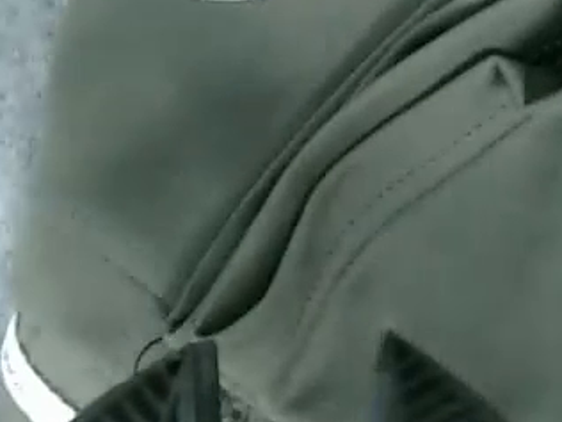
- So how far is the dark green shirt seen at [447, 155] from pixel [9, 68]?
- 3.6 inches
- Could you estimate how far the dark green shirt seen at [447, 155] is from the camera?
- 6.4 inches
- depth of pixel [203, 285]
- 6.8 inches
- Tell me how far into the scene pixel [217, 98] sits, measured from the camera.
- 6.5 inches
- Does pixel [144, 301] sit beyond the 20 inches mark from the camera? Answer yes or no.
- no
